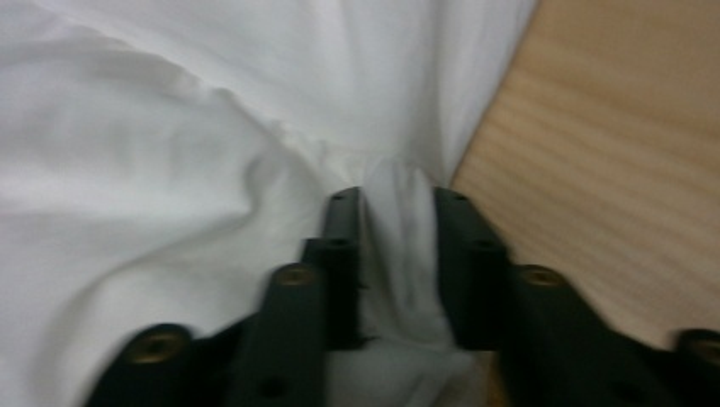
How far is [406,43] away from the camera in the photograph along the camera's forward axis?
12.7 centimetres

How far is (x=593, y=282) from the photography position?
12.1cm

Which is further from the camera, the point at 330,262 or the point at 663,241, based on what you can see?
the point at 663,241

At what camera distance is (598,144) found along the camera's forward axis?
13.1 cm

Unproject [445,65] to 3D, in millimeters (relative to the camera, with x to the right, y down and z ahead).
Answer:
(31, -50, 133)

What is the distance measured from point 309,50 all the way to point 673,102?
13.1 cm

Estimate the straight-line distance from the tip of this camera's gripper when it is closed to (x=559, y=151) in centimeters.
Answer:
7.3

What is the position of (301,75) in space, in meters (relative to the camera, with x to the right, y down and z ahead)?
(-0.023, -0.051, 0.147)

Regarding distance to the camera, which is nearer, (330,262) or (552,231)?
(330,262)

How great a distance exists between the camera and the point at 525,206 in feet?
0.455

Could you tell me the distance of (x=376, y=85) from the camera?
0.427ft

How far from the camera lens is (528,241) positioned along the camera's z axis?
13.3 cm

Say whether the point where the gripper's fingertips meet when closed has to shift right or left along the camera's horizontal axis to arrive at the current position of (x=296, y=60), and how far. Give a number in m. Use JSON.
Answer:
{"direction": "left", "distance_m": 0.034}

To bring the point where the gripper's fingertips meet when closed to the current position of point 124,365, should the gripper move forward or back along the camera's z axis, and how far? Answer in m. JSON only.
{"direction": "back", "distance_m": 0.056}

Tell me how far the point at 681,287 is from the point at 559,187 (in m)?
0.047

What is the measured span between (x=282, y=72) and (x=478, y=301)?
0.392 ft

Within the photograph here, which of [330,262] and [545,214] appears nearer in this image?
[330,262]

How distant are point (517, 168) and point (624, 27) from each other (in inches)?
2.60

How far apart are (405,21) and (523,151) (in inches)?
2.56

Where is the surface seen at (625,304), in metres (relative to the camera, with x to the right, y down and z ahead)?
(0.085, 0.032, 0.117)

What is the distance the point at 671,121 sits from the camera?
0.406 ft

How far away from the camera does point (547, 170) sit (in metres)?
0.136

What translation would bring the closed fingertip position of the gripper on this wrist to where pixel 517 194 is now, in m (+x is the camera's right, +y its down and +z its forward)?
(0.051, -0.010, 0.027)

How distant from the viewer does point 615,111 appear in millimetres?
131

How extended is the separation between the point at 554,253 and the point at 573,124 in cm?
4.8
